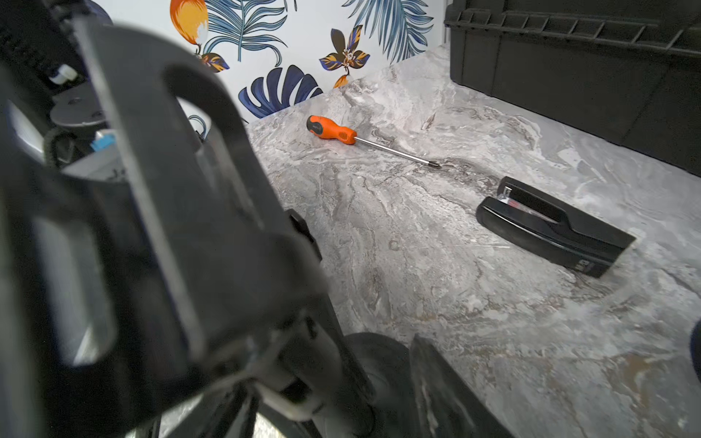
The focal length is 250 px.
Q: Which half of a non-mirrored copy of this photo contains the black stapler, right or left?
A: Right.
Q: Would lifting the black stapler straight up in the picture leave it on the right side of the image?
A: Yes.
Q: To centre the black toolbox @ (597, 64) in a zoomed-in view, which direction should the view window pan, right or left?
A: Right.
